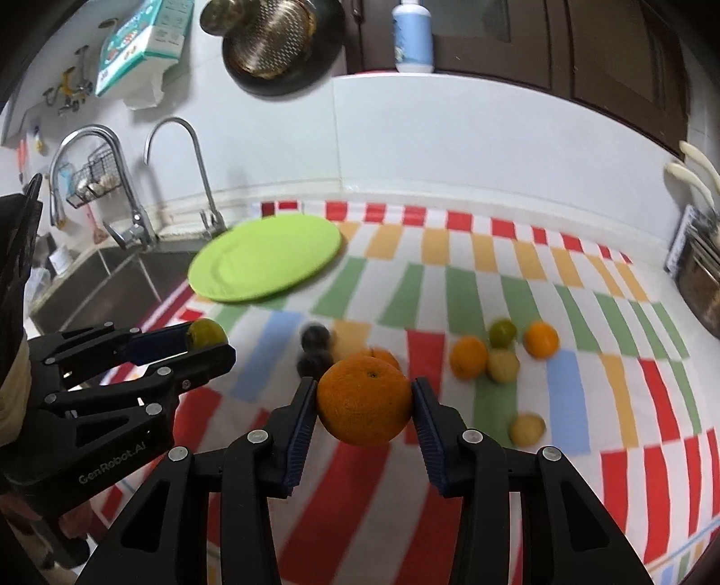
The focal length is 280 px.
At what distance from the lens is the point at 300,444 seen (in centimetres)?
7.9

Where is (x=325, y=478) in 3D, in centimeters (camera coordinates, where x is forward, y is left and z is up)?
(15.8, 2.6, -11.2)

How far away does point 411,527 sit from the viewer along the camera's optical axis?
0.13 meters

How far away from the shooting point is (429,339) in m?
0.24

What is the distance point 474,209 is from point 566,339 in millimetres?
267

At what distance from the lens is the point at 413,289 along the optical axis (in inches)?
11.84

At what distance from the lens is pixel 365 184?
443mm

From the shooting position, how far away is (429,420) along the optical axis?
86 millimetres

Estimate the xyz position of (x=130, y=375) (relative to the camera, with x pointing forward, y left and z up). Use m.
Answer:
(0.221, 0.261, -0.073)

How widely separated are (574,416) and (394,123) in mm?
443

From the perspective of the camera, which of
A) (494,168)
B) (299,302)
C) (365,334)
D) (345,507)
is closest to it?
(345,507)

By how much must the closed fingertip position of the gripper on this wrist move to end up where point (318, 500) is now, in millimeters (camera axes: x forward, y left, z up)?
(17, 31, -86)

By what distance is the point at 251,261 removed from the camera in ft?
1.19

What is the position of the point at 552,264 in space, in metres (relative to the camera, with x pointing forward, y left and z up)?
(0.331, -0.273, 0.066)

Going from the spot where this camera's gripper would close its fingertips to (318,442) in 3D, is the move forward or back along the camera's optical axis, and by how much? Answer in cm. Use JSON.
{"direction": "forward", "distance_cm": 5.0}

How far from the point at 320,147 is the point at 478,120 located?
0.26 meters

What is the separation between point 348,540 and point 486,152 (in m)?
0.49

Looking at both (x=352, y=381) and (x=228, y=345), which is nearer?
(x=352, y=381)

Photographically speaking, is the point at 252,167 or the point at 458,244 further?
the point at 252,167

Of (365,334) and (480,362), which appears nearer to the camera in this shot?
(480,362)

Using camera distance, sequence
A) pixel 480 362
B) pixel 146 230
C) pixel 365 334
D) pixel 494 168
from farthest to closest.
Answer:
1. pixel 146 230
2. pixel 494 168
3. pixel 365 334
4. pixel 480 362

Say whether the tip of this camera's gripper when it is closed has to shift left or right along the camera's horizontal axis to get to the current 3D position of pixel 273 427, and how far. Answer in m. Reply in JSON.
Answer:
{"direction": "left", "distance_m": 0.030}

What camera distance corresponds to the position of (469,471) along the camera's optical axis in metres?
0.06

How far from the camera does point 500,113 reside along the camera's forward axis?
304mm

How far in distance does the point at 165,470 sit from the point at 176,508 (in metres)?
0.02

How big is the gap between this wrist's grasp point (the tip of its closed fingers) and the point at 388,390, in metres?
0.03

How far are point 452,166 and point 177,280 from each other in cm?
49.3
